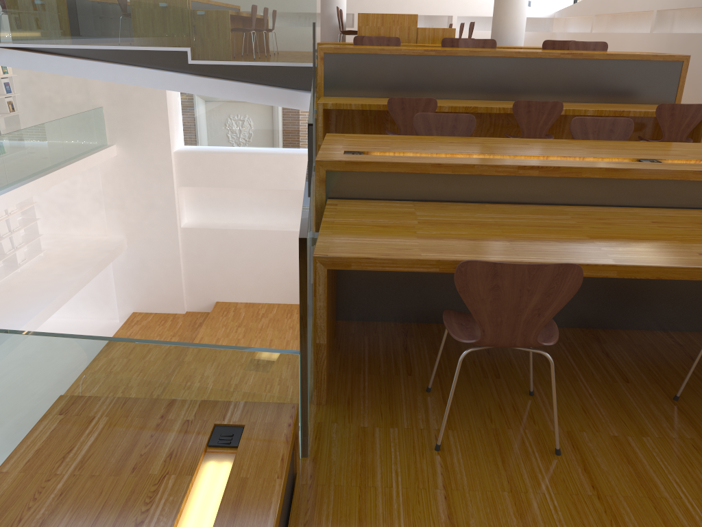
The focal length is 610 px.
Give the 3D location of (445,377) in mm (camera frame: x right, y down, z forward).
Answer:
(390, 469, 2515)

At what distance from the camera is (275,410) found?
187 cm

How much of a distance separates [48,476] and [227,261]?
1214cm

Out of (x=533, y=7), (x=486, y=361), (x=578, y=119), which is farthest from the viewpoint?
(x=533, y=7)

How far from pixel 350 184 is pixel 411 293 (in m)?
0.60

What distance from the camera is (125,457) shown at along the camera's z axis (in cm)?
166

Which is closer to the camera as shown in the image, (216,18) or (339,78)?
(339,78)

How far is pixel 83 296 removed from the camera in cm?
1395

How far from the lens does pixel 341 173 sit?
9.12 feet

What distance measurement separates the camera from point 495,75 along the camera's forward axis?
5.30 m

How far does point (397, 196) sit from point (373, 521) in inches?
58.7

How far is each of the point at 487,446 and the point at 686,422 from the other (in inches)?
31.2

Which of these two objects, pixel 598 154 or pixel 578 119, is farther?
pixel 578 119

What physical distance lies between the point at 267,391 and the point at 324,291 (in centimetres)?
41

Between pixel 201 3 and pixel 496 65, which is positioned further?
pixel 201 3

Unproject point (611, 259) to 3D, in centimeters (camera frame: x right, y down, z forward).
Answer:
(91, -1, 212)

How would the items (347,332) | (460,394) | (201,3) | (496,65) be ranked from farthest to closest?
(201,3)
(496,65)
(347,332)
(460,394)

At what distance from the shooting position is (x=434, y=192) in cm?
280

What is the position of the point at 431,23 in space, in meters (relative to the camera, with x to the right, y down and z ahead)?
(1.58, -4.69, 11.90)

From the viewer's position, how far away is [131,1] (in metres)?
7.54

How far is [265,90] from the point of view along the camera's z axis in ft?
25.9

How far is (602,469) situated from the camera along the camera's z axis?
200 cm

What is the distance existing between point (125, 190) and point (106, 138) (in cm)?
113
